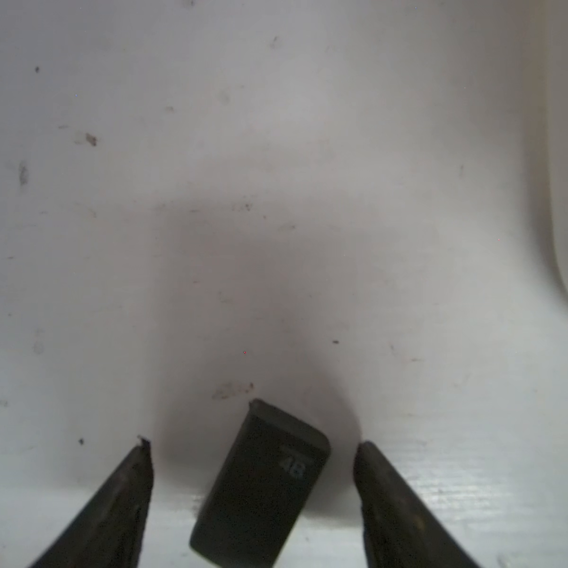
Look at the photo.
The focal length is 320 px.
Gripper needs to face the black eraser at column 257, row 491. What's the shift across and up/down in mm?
right: 3, then down: 5
